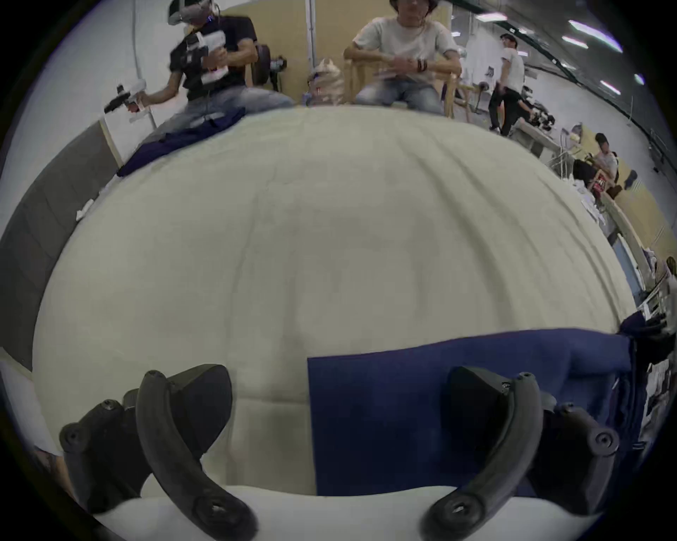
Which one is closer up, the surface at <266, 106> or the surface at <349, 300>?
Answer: The surface at <349, 300>.
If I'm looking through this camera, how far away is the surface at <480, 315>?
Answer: Approximately 120 millimetres.
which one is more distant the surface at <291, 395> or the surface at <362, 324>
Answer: The surface at <362, 324>.
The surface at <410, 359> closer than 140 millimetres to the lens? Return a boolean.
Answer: True
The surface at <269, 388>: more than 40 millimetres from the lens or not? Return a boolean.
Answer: True
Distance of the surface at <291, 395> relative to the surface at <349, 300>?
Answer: Approximately 69 millimetres.
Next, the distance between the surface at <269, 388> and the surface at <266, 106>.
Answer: Approximately 858 millimetres.
